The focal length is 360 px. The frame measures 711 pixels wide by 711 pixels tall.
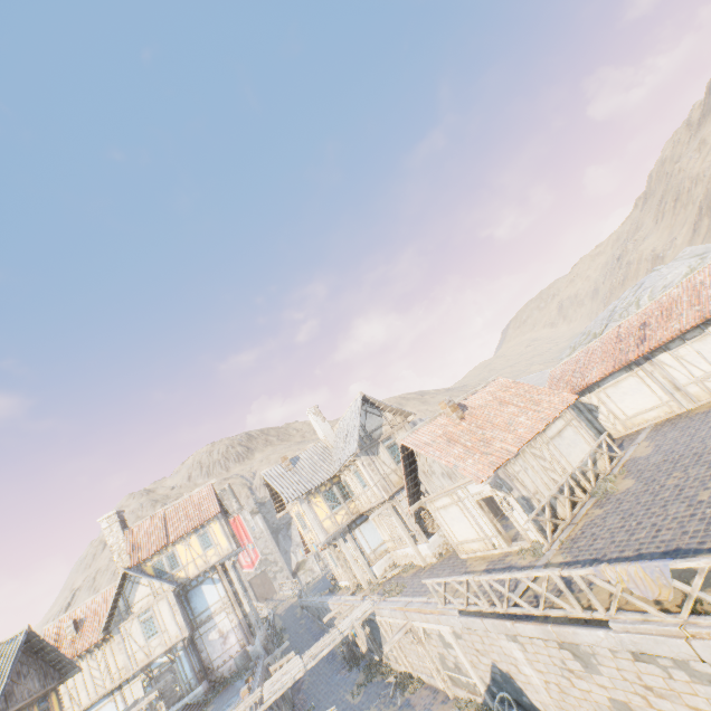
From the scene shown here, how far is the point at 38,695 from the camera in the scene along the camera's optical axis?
17.1m

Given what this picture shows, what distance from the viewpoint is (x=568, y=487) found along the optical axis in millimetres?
14066

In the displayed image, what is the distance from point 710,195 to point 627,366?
215ft

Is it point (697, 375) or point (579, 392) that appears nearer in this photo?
point (697, 375)

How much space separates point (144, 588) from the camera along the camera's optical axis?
25263mm

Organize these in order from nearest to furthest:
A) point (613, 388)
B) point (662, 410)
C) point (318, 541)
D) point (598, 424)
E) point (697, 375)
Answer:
1. point (697, 375)
2. point (662, 410)
3. point (613, 388)
4. point (598, 424)
5. point (318, 541)

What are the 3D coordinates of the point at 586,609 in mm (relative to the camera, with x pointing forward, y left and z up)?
(8419, -5430, -6002)

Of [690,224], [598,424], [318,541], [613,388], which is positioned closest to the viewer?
[613,388]

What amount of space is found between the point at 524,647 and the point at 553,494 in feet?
17.2

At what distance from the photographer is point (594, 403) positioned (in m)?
18.9

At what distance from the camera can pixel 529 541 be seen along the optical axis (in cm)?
1323

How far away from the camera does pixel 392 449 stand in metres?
22.0

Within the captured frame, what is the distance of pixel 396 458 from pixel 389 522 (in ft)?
13.8

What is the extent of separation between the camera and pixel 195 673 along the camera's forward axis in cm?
2355

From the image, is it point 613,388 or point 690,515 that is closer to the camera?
point 690,515

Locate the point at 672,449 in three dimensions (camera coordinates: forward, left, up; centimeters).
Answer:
(1320, -1169, -352)

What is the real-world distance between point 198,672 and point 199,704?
1780 millimetres

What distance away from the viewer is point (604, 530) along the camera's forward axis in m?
11.1

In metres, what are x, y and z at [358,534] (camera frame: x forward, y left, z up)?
(23.62, -0.18, -11.90)

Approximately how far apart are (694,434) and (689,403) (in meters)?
3.25

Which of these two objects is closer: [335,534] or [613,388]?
[613,388]

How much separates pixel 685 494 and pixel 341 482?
60.3ft

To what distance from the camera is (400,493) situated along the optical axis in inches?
820
